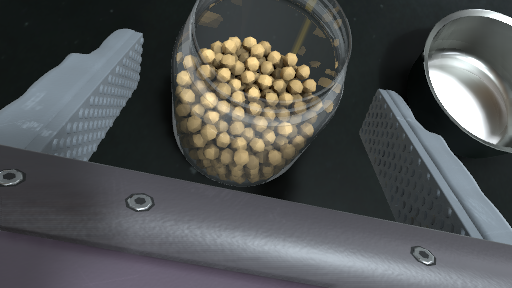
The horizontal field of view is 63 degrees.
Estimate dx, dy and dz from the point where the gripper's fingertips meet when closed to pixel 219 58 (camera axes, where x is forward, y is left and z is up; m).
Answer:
(0.040, 0.021, 0.021)

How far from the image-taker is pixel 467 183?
12.5 cm

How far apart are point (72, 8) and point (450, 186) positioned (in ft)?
0.81

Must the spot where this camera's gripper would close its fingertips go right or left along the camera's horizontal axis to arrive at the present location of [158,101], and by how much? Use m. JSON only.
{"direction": "left", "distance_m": 0.060}

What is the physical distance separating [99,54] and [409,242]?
0.376ft

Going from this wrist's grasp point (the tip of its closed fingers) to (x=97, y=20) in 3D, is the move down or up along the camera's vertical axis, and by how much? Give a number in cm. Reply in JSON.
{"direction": "up", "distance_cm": 5.3}

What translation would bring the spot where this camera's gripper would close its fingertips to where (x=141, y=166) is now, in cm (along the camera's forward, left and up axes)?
(5.4, 6.6, -3.8)

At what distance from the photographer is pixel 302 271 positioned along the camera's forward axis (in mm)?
64

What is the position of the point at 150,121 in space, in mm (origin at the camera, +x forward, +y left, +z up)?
(248, 63, 13)

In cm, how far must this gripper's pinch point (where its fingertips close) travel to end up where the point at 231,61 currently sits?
4.1

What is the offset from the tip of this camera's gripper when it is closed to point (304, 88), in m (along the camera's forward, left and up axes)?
(0.045, -0.026, 0.005)

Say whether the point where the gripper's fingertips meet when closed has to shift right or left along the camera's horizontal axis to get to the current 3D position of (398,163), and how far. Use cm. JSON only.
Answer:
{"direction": "right", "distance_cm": 5.0}

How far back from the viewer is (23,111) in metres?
0.10

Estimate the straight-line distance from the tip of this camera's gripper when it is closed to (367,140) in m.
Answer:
0.05

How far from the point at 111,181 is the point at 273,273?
32 millimetres

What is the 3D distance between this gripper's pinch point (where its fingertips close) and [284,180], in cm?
8.3

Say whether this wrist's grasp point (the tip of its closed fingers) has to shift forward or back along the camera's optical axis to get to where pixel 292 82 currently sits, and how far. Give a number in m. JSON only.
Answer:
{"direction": "forward", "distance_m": 0.041}

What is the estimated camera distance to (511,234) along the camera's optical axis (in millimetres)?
107

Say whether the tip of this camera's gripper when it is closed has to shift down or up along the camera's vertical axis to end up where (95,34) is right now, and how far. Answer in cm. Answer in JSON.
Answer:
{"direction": "up", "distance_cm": 4.3}

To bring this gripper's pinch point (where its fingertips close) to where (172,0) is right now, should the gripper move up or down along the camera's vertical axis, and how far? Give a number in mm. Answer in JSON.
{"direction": "up", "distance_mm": 71}
